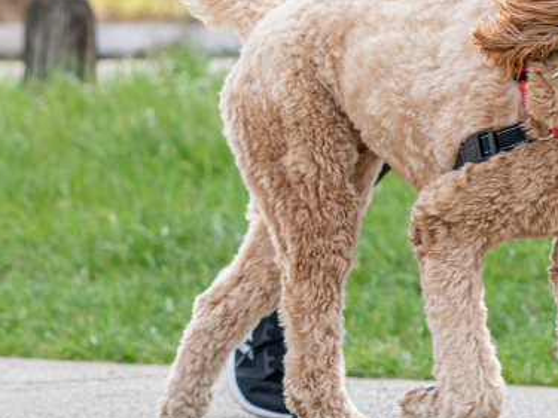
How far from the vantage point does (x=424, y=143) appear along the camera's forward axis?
5.39 m

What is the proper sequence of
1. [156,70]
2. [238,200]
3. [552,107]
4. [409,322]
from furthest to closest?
[156,70], [238,200], [409,322], [552,107]

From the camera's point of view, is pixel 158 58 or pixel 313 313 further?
pixel 158 58

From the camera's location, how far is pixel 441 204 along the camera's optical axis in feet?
16.9

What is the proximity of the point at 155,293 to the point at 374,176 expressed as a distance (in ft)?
12.1

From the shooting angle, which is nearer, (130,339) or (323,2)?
(323,2)

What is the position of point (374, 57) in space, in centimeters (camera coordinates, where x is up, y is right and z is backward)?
(32, 20, -549)

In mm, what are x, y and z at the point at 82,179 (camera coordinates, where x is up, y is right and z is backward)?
(136, -897, -11798)

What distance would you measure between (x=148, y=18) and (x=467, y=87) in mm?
17357

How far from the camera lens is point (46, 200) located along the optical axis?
38.2ft

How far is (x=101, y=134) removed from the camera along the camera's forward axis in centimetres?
1241

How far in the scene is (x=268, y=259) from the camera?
633cm

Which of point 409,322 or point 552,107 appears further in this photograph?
point 409,322

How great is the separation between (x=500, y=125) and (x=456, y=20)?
0.35 metres

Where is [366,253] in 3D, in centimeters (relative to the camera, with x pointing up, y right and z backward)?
(-17, 34, -1000)

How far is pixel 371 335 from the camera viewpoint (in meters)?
8.90

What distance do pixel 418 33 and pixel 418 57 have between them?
3.1 inches

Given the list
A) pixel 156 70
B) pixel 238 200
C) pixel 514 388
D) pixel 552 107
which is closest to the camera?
pixel 552 107

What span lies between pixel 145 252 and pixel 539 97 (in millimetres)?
5368

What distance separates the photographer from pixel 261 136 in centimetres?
589

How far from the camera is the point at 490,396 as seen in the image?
200 inches

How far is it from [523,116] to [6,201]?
263 inches

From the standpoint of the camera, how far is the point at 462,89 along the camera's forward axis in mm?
5257
